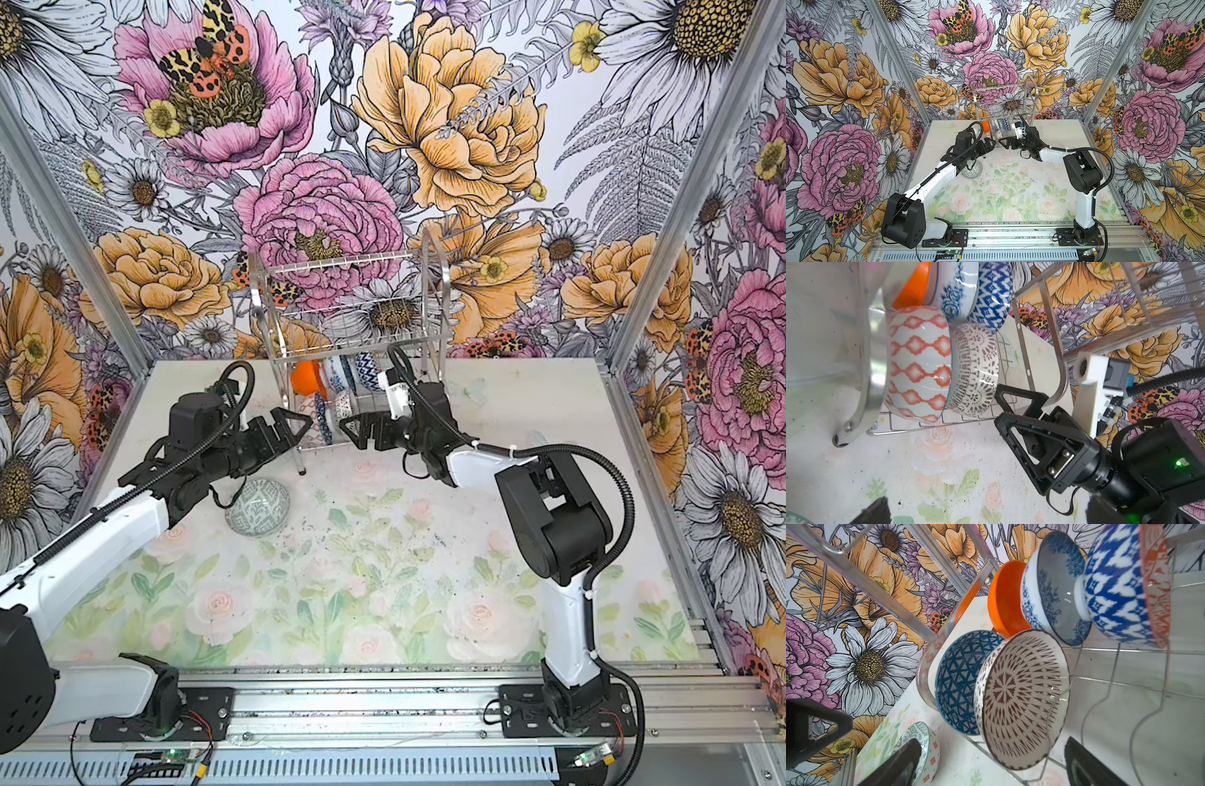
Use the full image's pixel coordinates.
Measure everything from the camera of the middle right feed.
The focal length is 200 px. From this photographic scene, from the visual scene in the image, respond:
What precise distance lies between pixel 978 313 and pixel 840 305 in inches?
7.09

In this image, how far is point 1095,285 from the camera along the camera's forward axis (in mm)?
530

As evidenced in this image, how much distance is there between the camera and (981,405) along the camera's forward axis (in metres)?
0.232

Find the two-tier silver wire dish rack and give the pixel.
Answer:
[876,371]

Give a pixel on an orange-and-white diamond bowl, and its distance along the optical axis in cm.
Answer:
(918, 362), 16.1 cm

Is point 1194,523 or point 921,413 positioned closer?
point 921,413

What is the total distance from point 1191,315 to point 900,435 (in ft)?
1.311

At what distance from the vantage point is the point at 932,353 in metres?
0.164

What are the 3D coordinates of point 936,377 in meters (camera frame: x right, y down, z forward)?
(-0.050, -0.013, 0.168)

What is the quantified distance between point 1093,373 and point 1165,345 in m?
0.647

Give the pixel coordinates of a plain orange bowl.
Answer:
[908, 284]

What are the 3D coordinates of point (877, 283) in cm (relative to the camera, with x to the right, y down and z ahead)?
(-7.1, -6.1, 11.9)

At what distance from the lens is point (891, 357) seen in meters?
0.162

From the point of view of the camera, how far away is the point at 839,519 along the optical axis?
205 millimetres

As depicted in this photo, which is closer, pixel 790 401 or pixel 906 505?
pixel 790 401

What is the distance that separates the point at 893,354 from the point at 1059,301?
1.739 ft

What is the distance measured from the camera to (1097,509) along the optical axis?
0.294 ft

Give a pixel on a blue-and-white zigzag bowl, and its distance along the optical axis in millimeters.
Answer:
(989, 293), 280 millimeters

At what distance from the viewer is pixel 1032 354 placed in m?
0.619

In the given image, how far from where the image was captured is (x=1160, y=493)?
221mm

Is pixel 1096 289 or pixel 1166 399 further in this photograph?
pixel 1166 399
